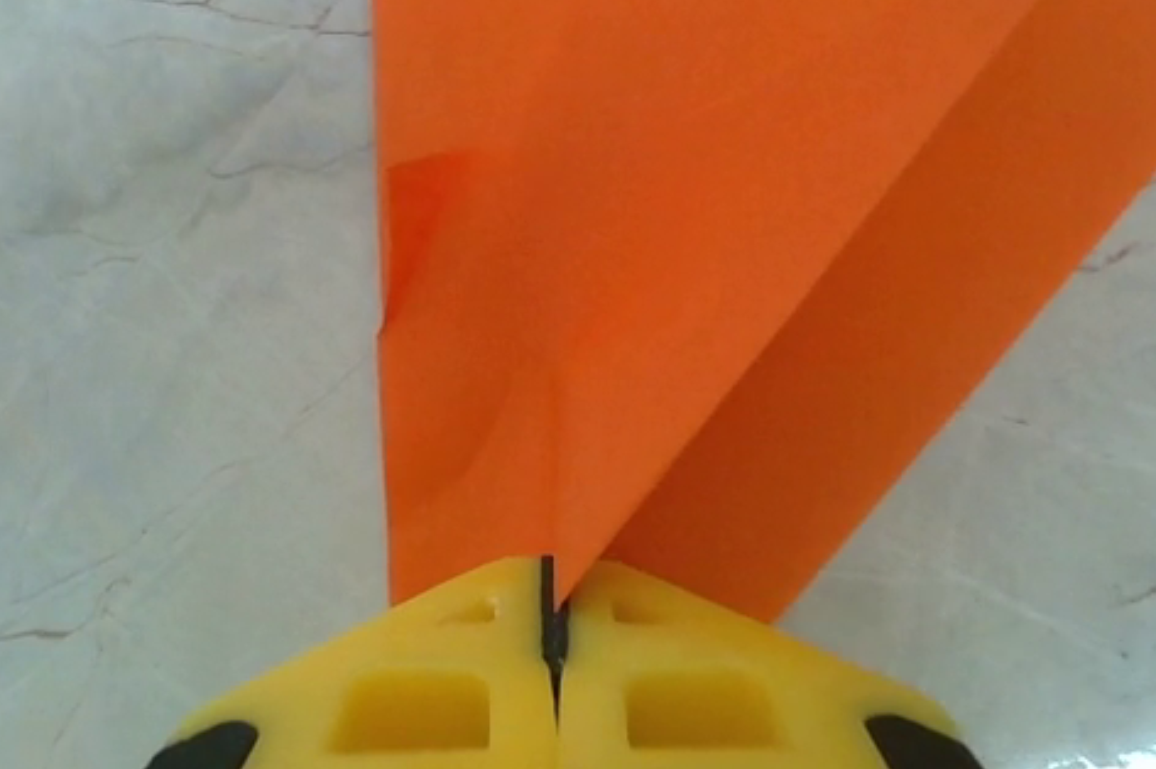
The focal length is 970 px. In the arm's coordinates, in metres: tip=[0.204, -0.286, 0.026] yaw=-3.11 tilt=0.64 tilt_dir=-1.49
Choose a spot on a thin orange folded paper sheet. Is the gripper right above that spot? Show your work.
Thin orange folded paper sheet: pixel (760, 30)
Spot straight below the gripper: (561, 596)
Error right in the image ≈ 0.025 m
Error up in the image ≈ 0.063 m
Image right, in the arm's axes = (cos(yaw), sin(yaw)) = (cos(-3.11), sin(-3.11)) = (-1.000, -0.032)
Image up, in the arm's axes = (-sin(yaw), cos(yaw)) = (0.032, -1.000)
Move = error right × image right + error up × image up = 0.025 × (-1.000, -0.032) + 0.063 × (0.032, -1.000) = (-0.023, -0.064) m
New position = tip + move = (0.204, -0.286) + (-0.023, -0.064) = (0.181, -0.350) m
Distance to move = √((-0.023)² + (-0.064)²) = 0.068 m
Lined up (within 0.02 m)? 0.068 ≥ 0.02, so no
